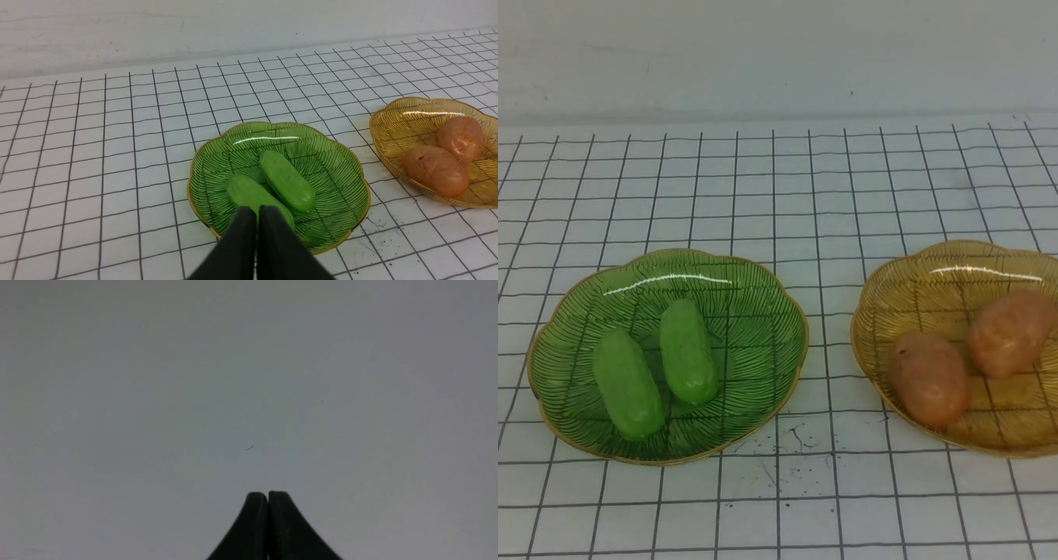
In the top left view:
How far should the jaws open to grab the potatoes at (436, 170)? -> 6.3 cm
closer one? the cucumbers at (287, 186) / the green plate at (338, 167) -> The cucumbers
